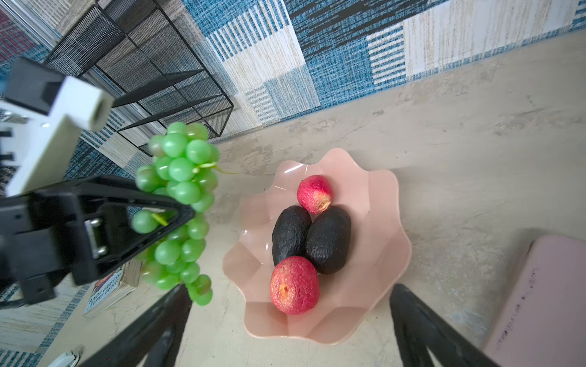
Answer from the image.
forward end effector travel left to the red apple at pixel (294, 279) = 3.7 inches.
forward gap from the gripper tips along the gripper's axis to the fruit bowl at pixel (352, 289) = 3.9 inches.
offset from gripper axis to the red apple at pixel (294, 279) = 0.3 inches right; 4.0 inches down.
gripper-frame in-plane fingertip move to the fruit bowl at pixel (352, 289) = 3.0 inches right; 4.9 inches down.
